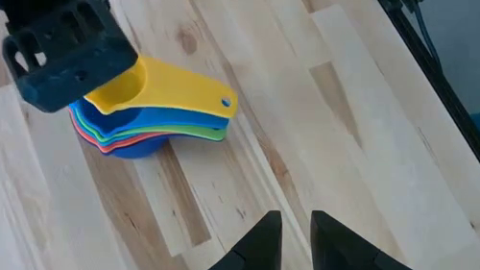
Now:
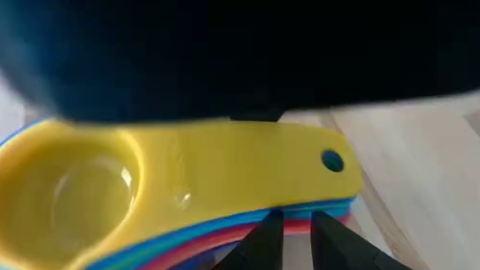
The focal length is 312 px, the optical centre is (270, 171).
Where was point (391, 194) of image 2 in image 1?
[265, 113]
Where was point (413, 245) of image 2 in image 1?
[273, 138]
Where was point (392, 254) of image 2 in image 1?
[262, 142]
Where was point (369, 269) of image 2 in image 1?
on the gripper
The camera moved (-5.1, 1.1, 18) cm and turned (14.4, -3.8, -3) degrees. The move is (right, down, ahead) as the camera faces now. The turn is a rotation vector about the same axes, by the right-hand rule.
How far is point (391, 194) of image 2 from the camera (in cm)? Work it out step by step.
Match in image 1: (265, 113)
Lens distortion: small
With the camera's turn undone = (265, 113) rotated by (-14.4, 3.8, 3) degrees = (287, 192)
Shift in x = 287 - 391 = -104 px
Pixels from centre = 287 - 270 = 17 px
Depth = (focal length × move right - pixels from centre × move ahead) / shift = (312 × (-5.1) - 17 × 18) / (-104) = (-1591.2 - 306) / (-104) = -1897.2 / (-104) = 18.2 cm
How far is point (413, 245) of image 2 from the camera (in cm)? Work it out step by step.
Match in image 1: (273, 138)
Lens distortion: small
With the camera's turn undone = (273, 138) rotated by (-14.4, 3.8, 3) degrees = (294, 218)
Shift in x = 294 - 413 = -119 px
Pixels from centre = 294 - 270 = 24 px
Depth = (focal length × move right - pixels from centre × move ahead) / shift = (312 × (-5.1) - 24 × 18) / (-119) = (-1591.2 - 432) / (-119) = -2023.2 / (-119) = 17.0 cm
